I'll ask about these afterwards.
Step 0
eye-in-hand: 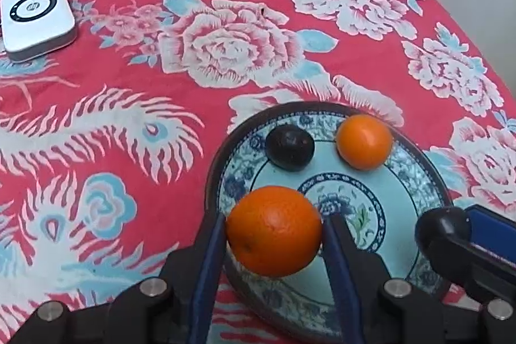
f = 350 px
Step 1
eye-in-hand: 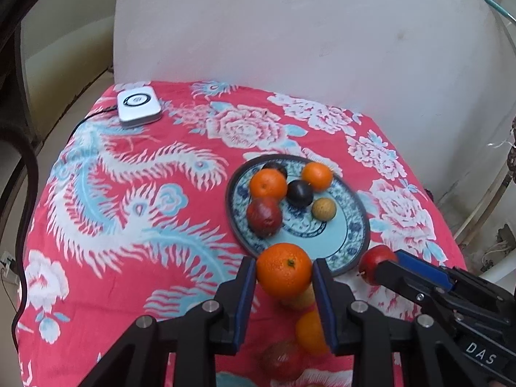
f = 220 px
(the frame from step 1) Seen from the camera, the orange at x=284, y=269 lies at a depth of 0.116 meters.
